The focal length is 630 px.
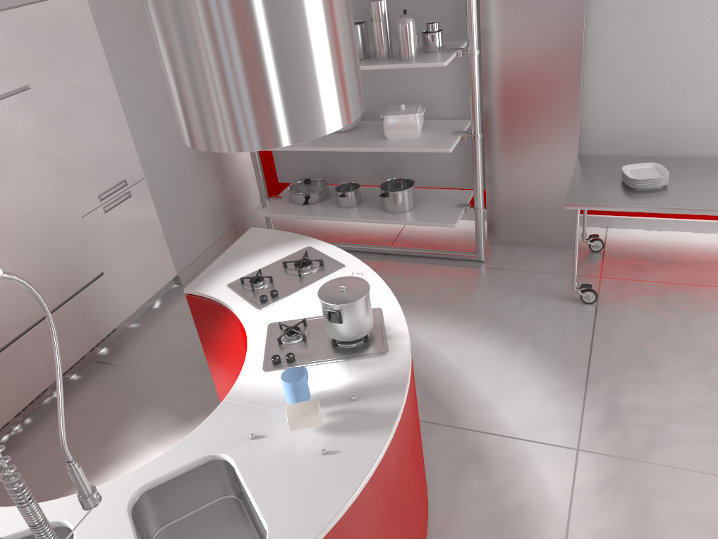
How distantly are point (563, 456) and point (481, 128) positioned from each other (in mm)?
2273

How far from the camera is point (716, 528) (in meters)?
2.43

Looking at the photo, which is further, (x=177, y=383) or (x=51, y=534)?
(x=177, y=383)

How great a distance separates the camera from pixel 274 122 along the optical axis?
6.14 ft

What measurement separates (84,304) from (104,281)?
20 cm

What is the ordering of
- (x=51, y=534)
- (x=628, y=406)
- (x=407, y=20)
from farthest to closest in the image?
(x=407, y=20)
(x=628, y=406)
(x=51, y=534)

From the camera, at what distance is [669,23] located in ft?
11.5

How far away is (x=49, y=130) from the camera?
3488 millimetres

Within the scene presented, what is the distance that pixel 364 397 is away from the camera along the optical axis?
2.04m

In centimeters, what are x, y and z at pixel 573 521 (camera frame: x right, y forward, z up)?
(87, 253, -102)

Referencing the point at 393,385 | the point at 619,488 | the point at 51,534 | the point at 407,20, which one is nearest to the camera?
the point at 51,534

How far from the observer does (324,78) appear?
188 centimetres

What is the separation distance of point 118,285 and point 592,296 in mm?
2980

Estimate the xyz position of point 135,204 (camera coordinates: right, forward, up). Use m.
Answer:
(-1.48, 4.16, 0.43)

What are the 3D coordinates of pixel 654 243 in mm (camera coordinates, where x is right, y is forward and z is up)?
(2018, 4266, 176)

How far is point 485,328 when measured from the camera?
371 cm

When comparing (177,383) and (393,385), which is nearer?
(393,385)

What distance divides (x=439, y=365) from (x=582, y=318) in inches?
36.2

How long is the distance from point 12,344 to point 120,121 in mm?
1513

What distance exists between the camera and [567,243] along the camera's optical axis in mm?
4336

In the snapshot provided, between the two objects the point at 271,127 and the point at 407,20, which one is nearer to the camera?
the point at 271,127

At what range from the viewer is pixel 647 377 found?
3.18 meters

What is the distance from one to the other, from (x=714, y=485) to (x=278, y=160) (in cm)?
363
